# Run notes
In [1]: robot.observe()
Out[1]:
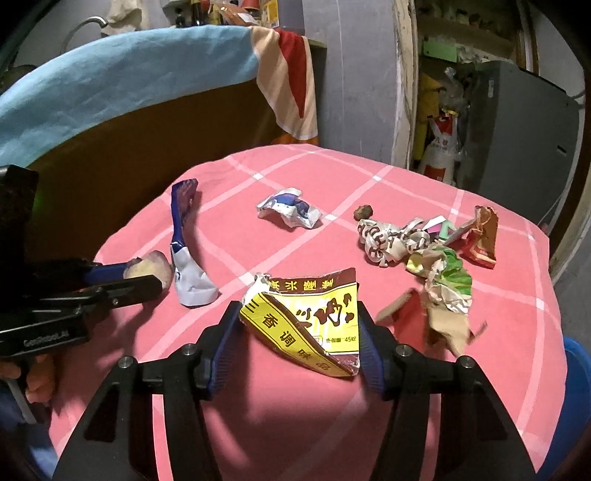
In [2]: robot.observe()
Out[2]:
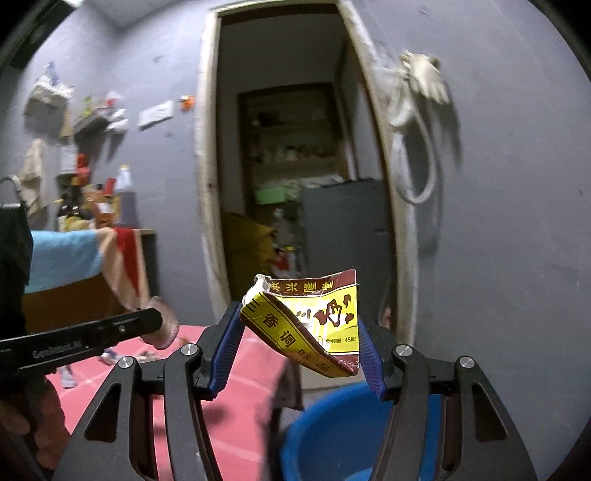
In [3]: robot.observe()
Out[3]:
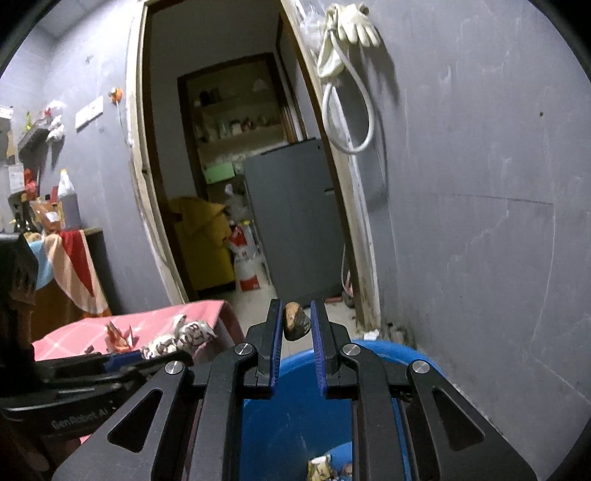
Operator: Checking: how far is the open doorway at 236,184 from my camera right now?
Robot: 1.606 m.
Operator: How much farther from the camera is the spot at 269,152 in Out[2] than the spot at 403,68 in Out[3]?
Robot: 1.575 m.
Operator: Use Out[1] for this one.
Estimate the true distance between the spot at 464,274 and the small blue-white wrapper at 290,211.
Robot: 0.142 m.
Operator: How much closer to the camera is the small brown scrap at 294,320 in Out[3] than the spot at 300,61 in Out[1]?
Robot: 0.275 m.
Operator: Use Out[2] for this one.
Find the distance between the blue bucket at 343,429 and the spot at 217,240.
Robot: 0.713 m.
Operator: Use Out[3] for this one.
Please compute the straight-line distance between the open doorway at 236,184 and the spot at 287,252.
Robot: 0.785 m.
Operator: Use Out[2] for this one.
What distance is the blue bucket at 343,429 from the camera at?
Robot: 0.293 m.
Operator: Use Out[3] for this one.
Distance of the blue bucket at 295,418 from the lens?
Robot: 0.296 m.
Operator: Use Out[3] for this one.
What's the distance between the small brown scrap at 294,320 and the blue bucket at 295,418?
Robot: 0.306 m.
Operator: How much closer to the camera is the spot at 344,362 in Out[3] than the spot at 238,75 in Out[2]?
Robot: 1.622 m.
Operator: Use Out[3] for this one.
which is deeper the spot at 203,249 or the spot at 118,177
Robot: The spot at 203,249.
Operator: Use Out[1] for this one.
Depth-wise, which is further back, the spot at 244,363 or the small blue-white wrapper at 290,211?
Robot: The small blue-white wrapper at 290,211.
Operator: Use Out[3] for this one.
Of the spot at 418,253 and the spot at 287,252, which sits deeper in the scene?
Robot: The spot at 287,252.
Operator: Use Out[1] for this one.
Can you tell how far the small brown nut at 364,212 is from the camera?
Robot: 0.209 m.
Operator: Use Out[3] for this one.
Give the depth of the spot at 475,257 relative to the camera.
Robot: 0.391 m.
